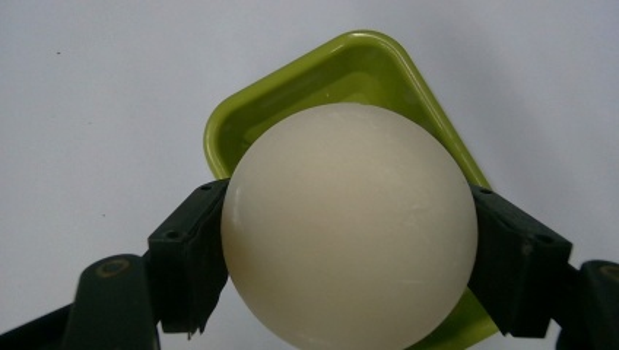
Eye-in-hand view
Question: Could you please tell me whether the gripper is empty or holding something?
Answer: Holding something

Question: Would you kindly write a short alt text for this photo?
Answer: Gripper holding a pale round object over a green tray

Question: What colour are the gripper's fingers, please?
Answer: The gripper's fingers are black.

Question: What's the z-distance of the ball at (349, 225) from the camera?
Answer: 2.8 inches

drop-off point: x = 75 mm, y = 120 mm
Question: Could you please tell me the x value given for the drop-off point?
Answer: 75 mm

